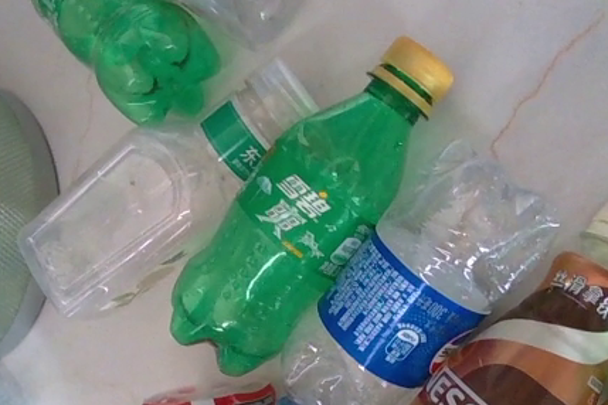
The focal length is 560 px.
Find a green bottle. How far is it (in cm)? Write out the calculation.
Pixel: (319, 191)
Opposite edges: (210, 340), (425, 49)
Size in pixels = sqrt((425 - 210)**2 + (340 - 49)**2) = 362 px
Actual size ~ 15.0 cm
Distance = focal length * actual size / size in pixels = 560 * 15.0 / 362 = 23.2 cm
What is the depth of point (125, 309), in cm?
34.3
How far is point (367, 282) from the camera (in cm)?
20.8
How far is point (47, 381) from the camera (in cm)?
37.8
